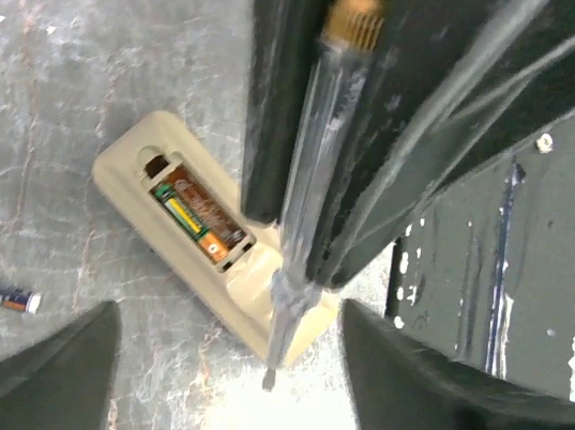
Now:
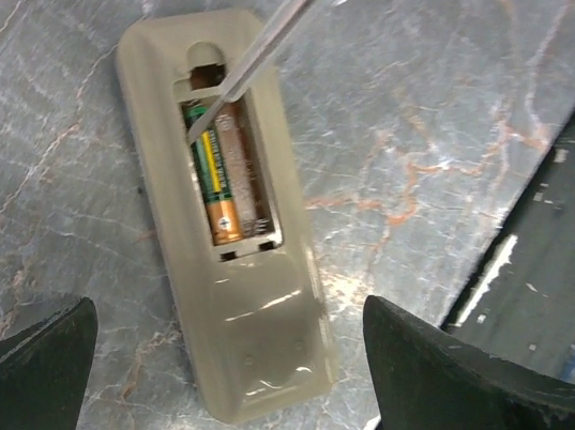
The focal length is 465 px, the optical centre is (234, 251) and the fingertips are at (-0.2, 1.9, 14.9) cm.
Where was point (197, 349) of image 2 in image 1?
[236, 331]
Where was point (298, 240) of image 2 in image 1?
[263, 230]
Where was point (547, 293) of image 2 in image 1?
[462, 184]
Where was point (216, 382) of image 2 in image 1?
[261, 344]
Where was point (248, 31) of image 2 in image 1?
[165, 122]
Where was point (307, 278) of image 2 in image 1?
[283, 251]
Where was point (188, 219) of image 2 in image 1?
[190, 255]
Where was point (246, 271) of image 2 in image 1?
[242, 269]
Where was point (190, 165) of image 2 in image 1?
[173, 224]
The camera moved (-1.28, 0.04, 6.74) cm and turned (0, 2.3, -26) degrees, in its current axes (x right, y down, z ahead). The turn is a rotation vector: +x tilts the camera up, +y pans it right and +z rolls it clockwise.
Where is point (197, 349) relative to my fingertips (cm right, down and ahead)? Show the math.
Same point in image 1: (236, 331)
Lens distortion: small
With the camera's turn undone = (236, 331) rotated by (0, -2.3, 26) degrees = (183, 320)
Disparity in y = 320 - 349 = -29 px
Pixels from centre = 320 - 251 = 69 px
Depth = (focal length × move down - pixels from centre × move ahead) / disparity = (465 × 0.04 - 69 × 6.74) / (-29) = (18.6 - 465.06) / (-29) = -446.46 / (-29) = 15.4 cm
Right of the camera = (x - centre x) × depth / focal length = (197 - 234) × 15.4 / 465 = -1.2 cm
Down from the camera = (y - centre y) × depth / focal length = (349 - 251) × 15.4 / 465 = 3.2 cm
From the fingertips = (right, down, depth) - fingertips = (-1.2, 3.2, 15.4) - (-0.2, 1.9, 14.9) = (-1.0, 1.3, 0.5) cm
Between the fingers? maybe
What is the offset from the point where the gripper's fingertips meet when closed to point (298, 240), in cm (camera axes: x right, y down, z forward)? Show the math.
Same point in image 1: (263, 230)
Lens distortion: small
With the camera's turn undone = (263, 230) rotated by (0, -2.3, 26) degrees = (251, 241)
Disparity in x = 251 - 298 = -47 px
Pixels from centre = 251 - 234 = 17 px
Depth = (focal length × move right - pixels from centre × move ahead) / disparity = (465 × (-1.28) - 17 × 6.74) / (-47) = (-595.2 - 114.58) / (-47) = -709.78 / (-47) = 15.1 cm
Right of the camera = (x - centre x) × depth / focal length = (298 - 234) × 15.1 / 465 = 2.1 cm
Down from the camera = (y - centre y) × depth / focal length = (240 - 251) × 15.1 / 465 = -0.4 cm
From the fingertips = (right, down, depth) - fingertips = (2.1, -0.4, 15.1) - (-0.2, 1.9, 14.9) = (2.3, -2.3, 0.2) cm
Between the fingers? no
